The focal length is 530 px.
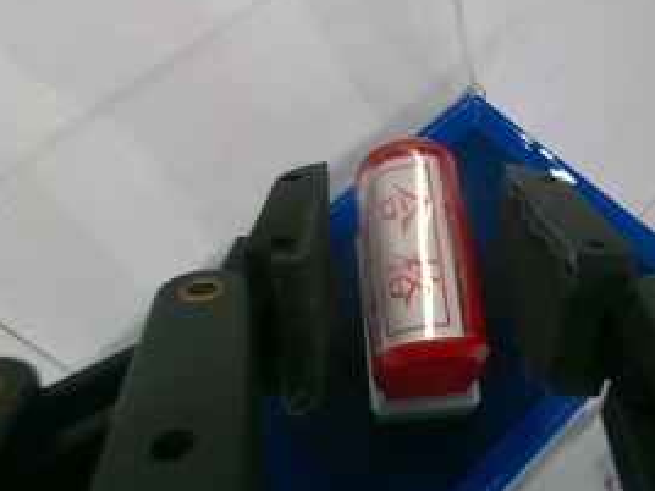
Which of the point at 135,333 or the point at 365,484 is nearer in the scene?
the point at 365,484

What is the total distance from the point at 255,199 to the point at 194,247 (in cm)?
2.4

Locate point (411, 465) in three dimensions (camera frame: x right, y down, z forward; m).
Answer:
(0.020, 0.051, 0.120)

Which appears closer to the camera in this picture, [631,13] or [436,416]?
[436,416]

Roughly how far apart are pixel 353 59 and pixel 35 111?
11.7 cm

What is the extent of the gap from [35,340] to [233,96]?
0.333ft

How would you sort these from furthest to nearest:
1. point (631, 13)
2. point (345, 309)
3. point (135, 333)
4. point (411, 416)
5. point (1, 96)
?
1. point (1, 96)
2. point (631, 13)
3. point (135, 333)
4. point (345, 309)
5. point (411, 416)

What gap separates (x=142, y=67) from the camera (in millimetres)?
206

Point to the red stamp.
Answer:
(421, 269)

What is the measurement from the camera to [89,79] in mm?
207

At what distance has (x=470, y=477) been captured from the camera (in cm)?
11.7

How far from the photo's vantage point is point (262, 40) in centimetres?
20.5

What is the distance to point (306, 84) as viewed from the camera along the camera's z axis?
0.193m

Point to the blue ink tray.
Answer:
[644, 252]

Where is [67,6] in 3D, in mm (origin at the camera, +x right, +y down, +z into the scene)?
(-104, -97, 227)

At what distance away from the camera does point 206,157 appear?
184 mm

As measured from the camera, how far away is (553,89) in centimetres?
17.7

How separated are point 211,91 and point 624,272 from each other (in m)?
0.160

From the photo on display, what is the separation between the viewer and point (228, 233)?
17.1cm
